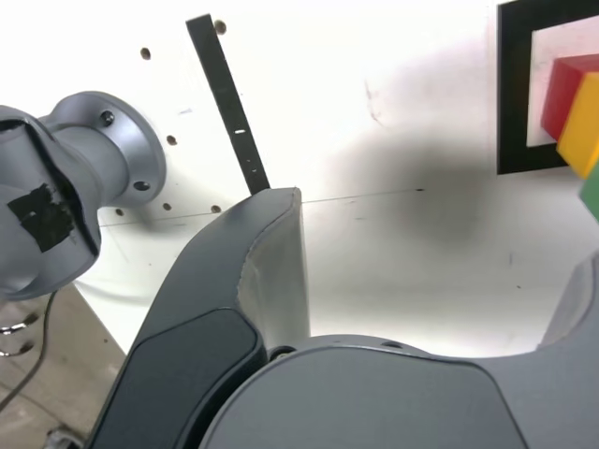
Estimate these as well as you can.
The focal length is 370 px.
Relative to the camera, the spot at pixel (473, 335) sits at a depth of 0.345 m.
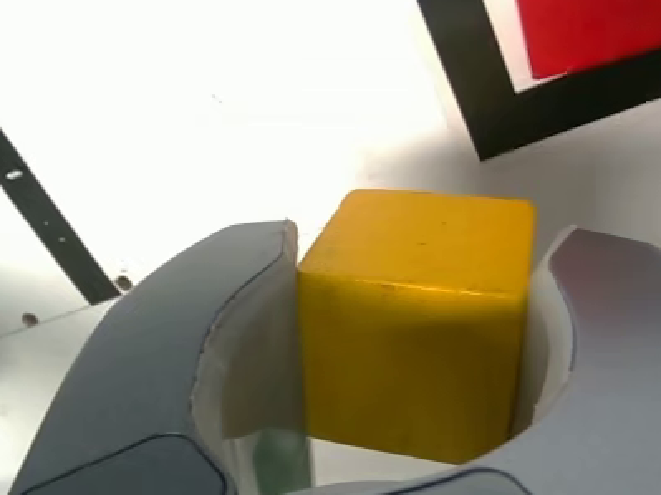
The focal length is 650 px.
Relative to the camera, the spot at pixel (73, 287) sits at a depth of 0.297 m.
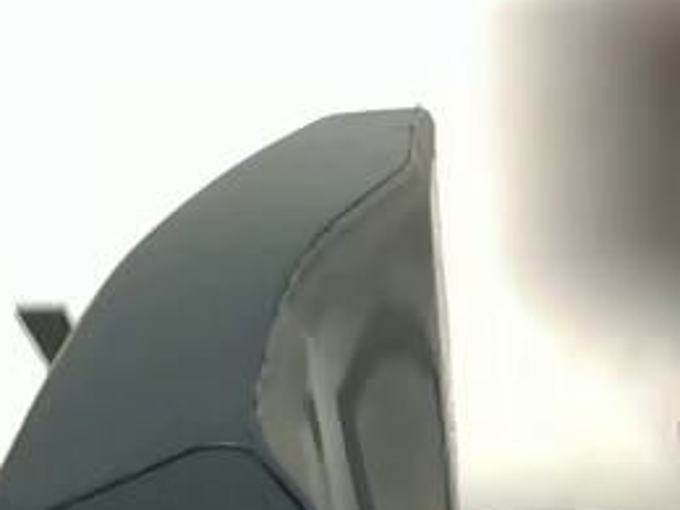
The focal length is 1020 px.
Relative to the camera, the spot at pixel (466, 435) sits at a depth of 0.277 m.
